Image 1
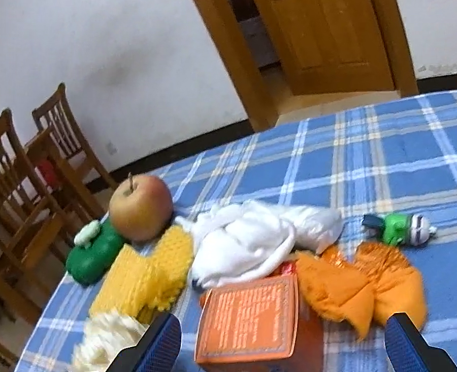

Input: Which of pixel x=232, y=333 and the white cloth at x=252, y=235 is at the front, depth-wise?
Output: Pixel x=232, y=333 is nearer.
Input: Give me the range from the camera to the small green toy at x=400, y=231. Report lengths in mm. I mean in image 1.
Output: Somewhere near 163 millimeters.
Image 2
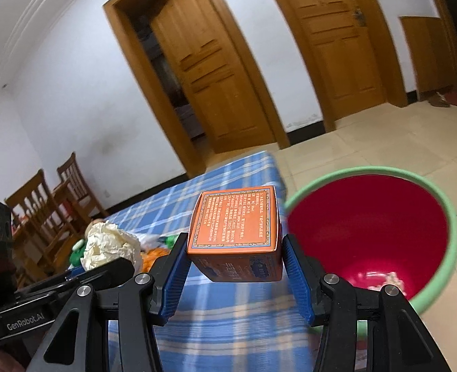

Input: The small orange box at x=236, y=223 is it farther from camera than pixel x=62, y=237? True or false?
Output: False.
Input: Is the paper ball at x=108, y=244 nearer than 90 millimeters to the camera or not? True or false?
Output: False.
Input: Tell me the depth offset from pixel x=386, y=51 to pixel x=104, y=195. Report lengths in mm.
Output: Pixel x=104, y=195 is 1002 millimeters farther back.
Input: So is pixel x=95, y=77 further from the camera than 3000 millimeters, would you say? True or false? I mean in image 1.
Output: False.
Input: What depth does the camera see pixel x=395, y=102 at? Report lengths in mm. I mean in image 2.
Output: I'd estimate 1483 millimeters.
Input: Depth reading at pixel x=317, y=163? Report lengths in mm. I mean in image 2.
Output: Roughly 1363 millimeters.
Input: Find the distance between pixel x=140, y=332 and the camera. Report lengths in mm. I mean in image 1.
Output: Its depth is about 145 millimeters.
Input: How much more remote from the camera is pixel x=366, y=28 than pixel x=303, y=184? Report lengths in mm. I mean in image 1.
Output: Depth difference is 1251 millimeters.
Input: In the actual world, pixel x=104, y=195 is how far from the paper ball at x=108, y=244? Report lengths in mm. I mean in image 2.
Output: I'd say 2519 millimeters.
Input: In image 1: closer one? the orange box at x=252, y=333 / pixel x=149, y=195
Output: The orange box at x=252, y=333 sits closer.
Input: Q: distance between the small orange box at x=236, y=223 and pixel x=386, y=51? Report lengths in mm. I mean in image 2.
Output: Approximately 2224 millimeters.
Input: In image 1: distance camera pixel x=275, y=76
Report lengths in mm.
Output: Around 2816 millimeters.
